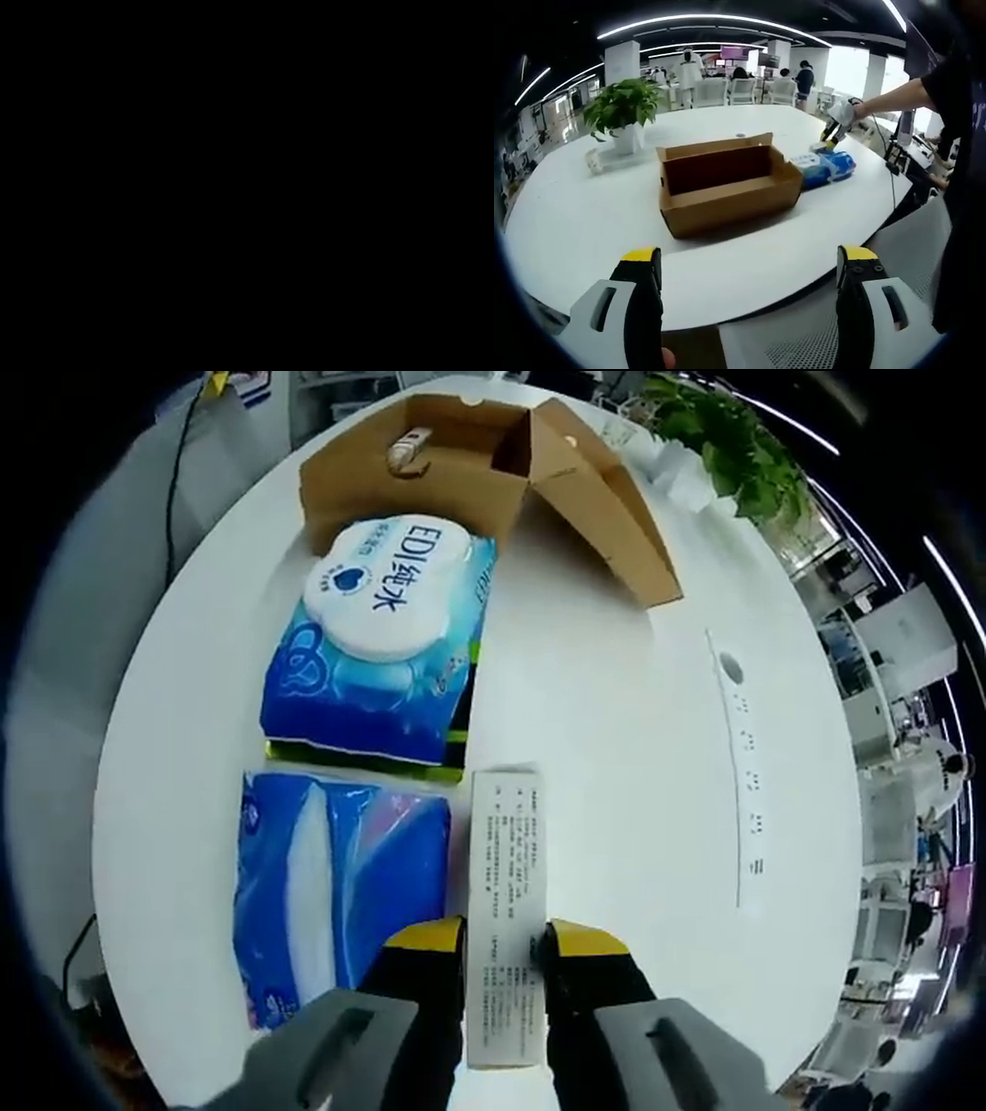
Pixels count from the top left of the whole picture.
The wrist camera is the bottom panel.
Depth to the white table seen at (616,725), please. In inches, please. 8.6 inches.
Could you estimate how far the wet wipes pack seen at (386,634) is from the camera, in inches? 4.6 inches.
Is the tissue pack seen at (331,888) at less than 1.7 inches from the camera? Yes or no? No.
